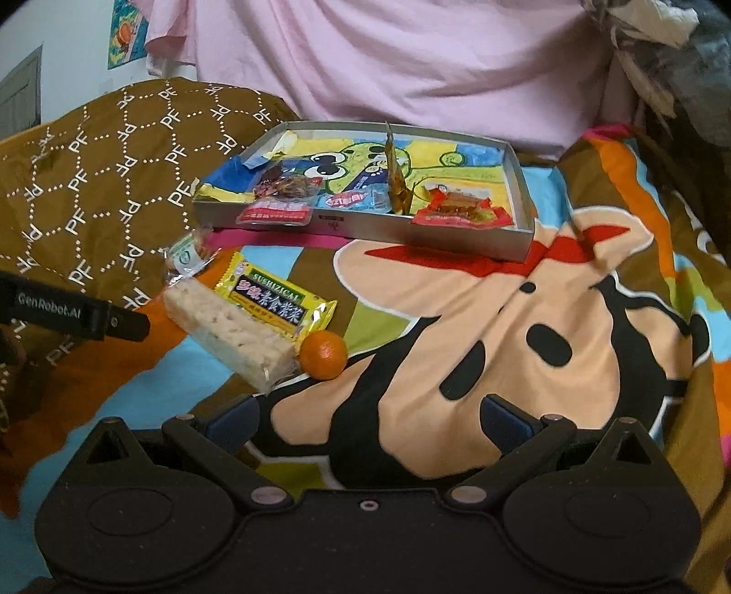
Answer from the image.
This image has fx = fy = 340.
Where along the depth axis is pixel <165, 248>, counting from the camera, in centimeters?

33.4

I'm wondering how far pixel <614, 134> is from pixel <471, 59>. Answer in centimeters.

24.6

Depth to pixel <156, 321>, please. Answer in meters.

0.271

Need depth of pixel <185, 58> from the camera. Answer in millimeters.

509

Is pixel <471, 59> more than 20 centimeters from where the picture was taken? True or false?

true

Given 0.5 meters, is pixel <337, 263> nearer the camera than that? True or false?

true

